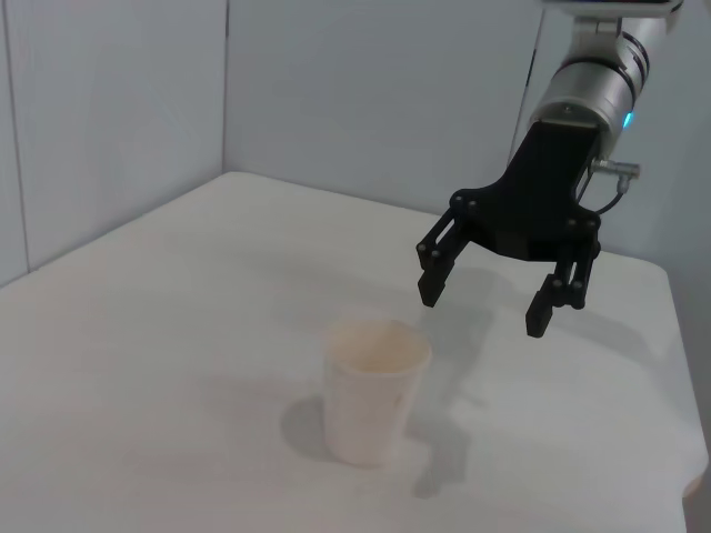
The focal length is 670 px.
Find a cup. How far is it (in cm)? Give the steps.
Location: (377, 389)
Edges: (338, 458), (390, 320)
Apparent span = sqrt((390 - 338)^2 + (458 - 320)^2) = 147 px
True span ≈ 9.9 cm
Distance from the camera = focal length * true span / apparent span = 670 * 9.9 / 147 = 45.1 cm
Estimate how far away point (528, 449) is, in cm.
49.7
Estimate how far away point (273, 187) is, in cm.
94.1
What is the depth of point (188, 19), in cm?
80.0
